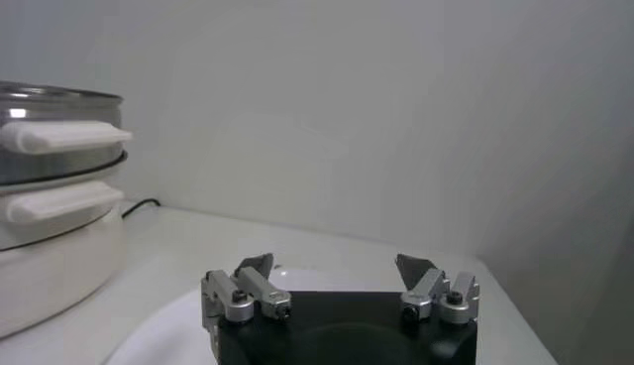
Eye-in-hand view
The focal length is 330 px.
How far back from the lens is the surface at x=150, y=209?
Roughly 25.4 inches.
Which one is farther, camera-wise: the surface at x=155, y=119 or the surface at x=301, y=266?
The surface at x=155, y=119.
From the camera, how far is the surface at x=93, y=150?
Roughly 13.5 inches.
